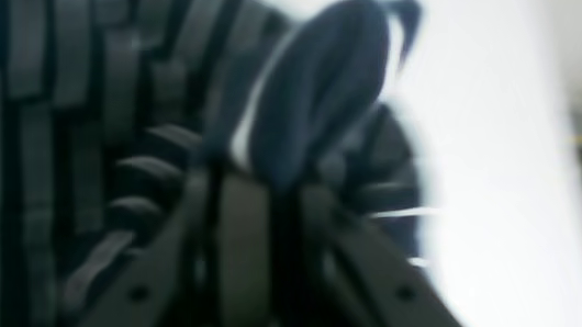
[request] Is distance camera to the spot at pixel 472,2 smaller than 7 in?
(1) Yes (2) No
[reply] 2
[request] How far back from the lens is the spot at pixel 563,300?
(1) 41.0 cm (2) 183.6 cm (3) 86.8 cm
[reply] 1
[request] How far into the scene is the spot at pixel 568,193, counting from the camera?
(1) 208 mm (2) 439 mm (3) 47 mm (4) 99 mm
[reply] 2
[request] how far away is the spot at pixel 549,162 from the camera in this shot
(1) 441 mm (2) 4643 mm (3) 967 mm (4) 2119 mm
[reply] 1
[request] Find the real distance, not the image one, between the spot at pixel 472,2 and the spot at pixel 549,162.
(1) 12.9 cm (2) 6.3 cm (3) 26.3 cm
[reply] 1
